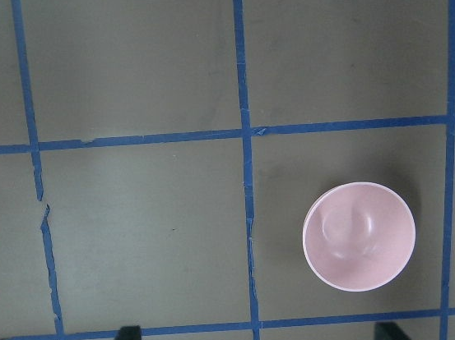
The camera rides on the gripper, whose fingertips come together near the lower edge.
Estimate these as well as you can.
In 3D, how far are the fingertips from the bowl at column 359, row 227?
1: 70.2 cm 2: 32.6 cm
2: 32.6 cm
